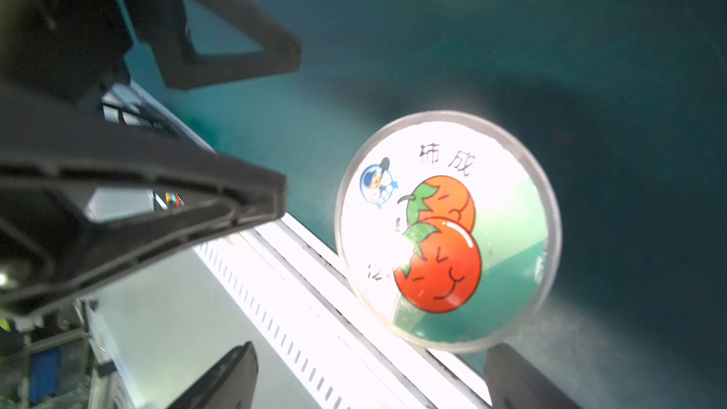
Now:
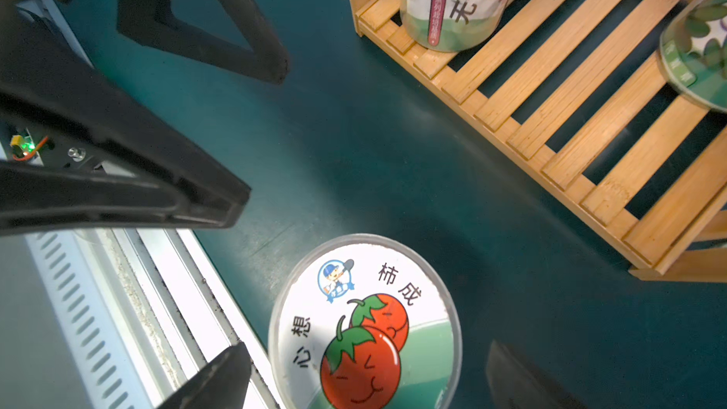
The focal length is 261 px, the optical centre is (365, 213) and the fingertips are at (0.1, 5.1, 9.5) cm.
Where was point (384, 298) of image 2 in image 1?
[434, 181]
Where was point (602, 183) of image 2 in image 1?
out of view
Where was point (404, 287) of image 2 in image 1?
[454, 158]
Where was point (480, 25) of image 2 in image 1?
out of view
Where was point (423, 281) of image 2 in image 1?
[475, 140]
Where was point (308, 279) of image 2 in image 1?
[354, 197]
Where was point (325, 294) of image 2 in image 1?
[374, 203]
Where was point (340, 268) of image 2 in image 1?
[378, 172]
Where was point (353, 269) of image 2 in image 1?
[391, 166]
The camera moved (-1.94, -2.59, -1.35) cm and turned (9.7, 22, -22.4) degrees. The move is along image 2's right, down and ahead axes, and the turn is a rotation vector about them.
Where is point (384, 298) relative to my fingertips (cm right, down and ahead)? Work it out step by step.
Match in image 1: (434, 181)
Lens distortion: small, but non-square pixels can throw off triangulation
Depth ≈ 11.2 cm
Right of the camera ≈ 0.8 cm
Down from the camera ≈ 3.4 cm
Offset = (right, down, depth) − fingertips = (0.8, 3.4, 11.2) − (0.1, 5.1, 9.5) = (0.7, -1.7, 1.7) cm
Between the fingers? no
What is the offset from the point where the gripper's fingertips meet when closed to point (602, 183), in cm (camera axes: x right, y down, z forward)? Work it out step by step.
Match in image 1: out of view, so can't triangulate
Depth ≈ 18.1 cm
Right of the camera ≈ 16.5 cm
Down from the camera ≈ -1.9 cm
Offset = (right, down, depth) − fingertips = (16.5, -1.9, 18.1) − (0.1, 5.1, 9.5) = (16.4, -7.0, 8.6) cm
Between the fingers? no
